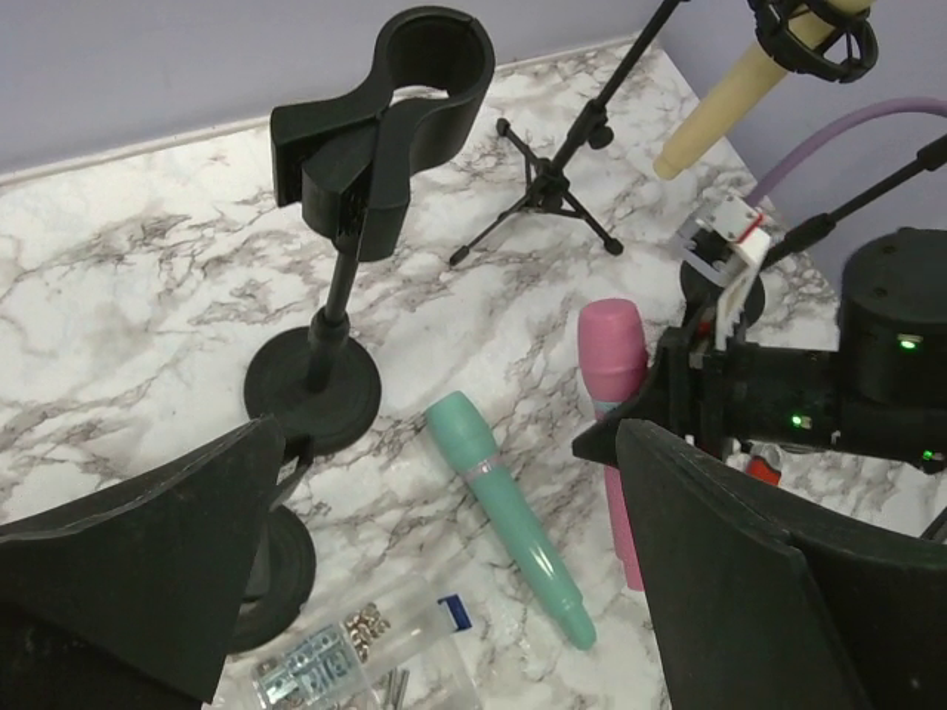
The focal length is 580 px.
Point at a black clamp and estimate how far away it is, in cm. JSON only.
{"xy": [787, 51], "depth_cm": 36.3}
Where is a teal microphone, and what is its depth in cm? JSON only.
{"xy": [462, 435], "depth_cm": 47.1}
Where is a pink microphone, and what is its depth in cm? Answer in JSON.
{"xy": [613, 351], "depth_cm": 36.6}
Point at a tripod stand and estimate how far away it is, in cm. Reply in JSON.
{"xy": [548, 184], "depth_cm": 55.8}
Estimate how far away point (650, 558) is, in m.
0.123
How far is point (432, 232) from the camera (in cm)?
57.7
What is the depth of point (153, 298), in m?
0.469
